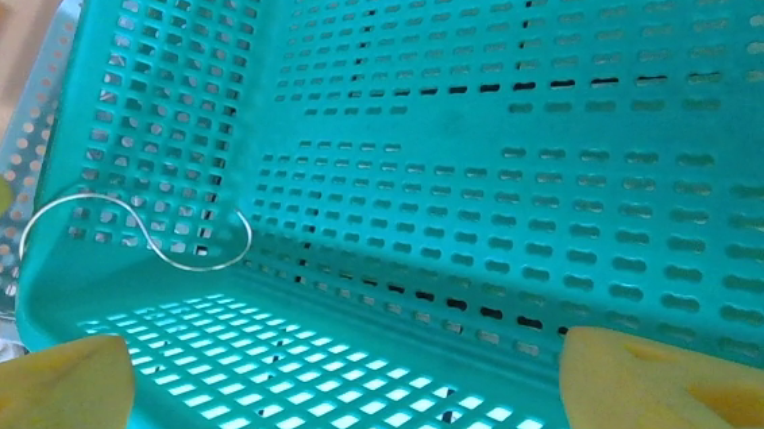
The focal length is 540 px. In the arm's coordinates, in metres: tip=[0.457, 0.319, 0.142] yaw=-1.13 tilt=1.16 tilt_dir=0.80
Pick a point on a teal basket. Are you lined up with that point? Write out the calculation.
Teal basket: at (467, 104)
Spot straight below the gripper: (558, 415)
Gap right in the image ≈ -0.015 m
Gap up in the image ≈ 0.133 m
Image right, in the arm's axes = (cos(yaw), sin(yaw)) = (cos(-1.13), sin(-1.13)) = (0.427, -0.904)
Image up, in the arm's axes = (-sin(yaw), cos(yaw)) = (0.904, 0.427)
Move = gap right · image right + gap up · image up = -0.015 · (0.427, -0.904) + 0.133 · (0.904, 0.427) = (0.114, 0.070) m
Goal = tip + move = (0.457, 0.319) + (0.114, 0.070) = (0.571, 0.389) m
Distance to move = √(0.114² + 0.070²) = 0.134 m
Lined up (within 0.02 m)? 0.134 ≥ 0.02, so no
